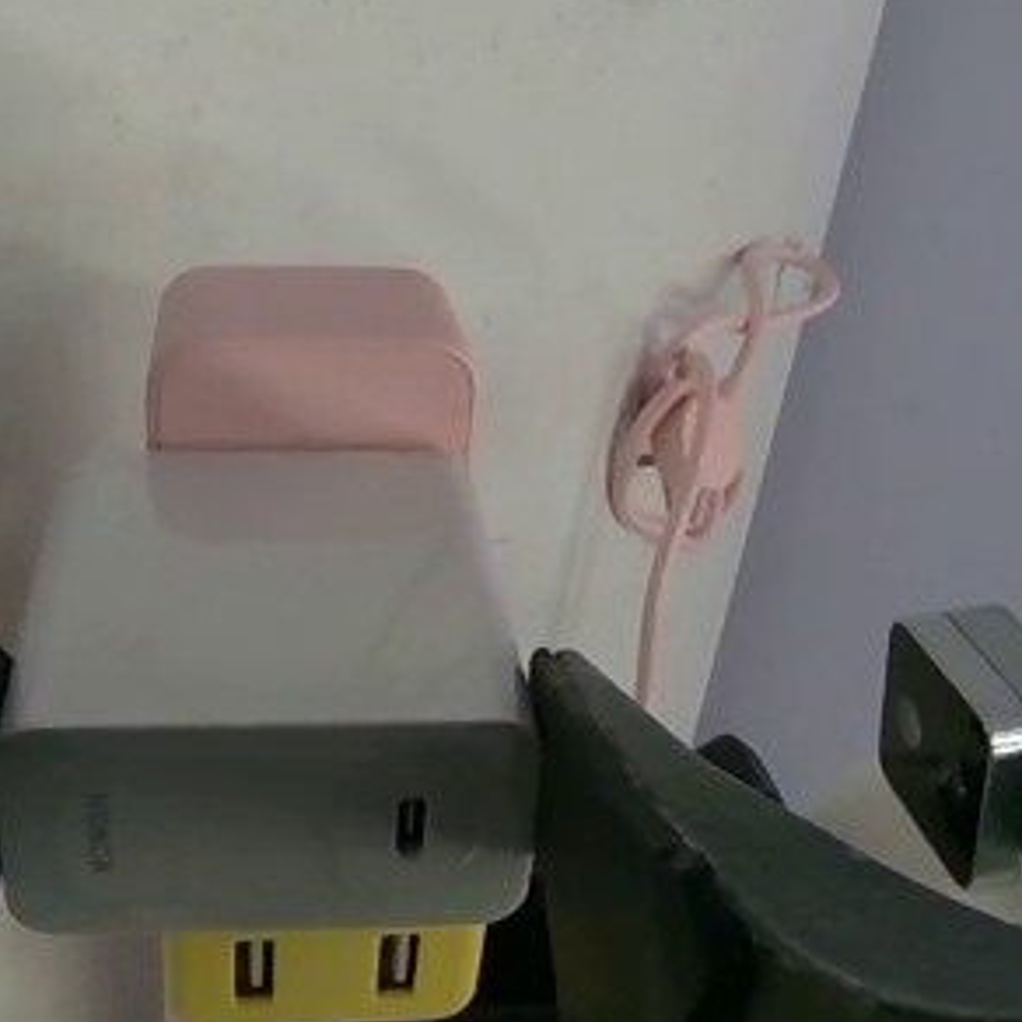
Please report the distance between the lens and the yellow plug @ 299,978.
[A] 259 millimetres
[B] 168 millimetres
B

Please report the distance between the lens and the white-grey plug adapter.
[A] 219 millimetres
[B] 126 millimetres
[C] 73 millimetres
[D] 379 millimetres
B

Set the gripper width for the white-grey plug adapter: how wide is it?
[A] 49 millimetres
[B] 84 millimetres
A

